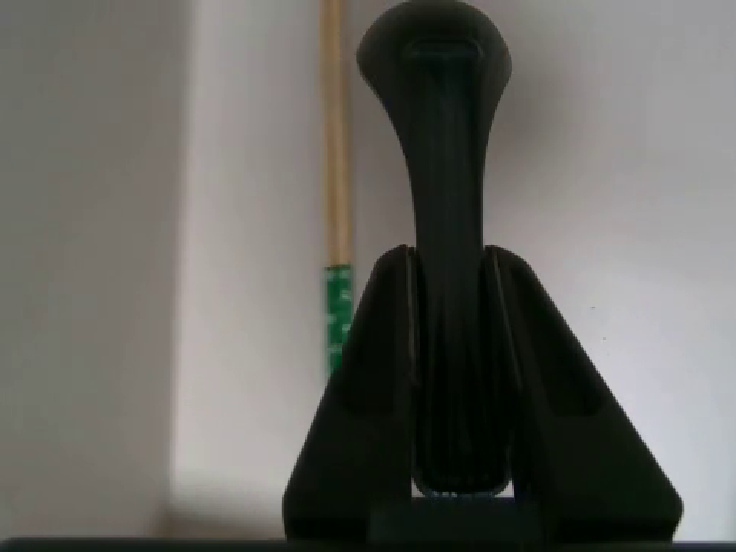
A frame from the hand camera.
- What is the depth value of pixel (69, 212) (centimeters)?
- Approximately 20.0 centimeters
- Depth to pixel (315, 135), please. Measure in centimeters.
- Approximately 23.5 centimeters
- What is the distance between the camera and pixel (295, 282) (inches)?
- Approximately 10.0 inches
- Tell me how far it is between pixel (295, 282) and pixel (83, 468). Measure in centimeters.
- Approximately 12.2 centimeters
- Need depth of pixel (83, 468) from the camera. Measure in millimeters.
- Approximately 230 millimeters
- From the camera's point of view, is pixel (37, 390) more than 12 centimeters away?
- Yep
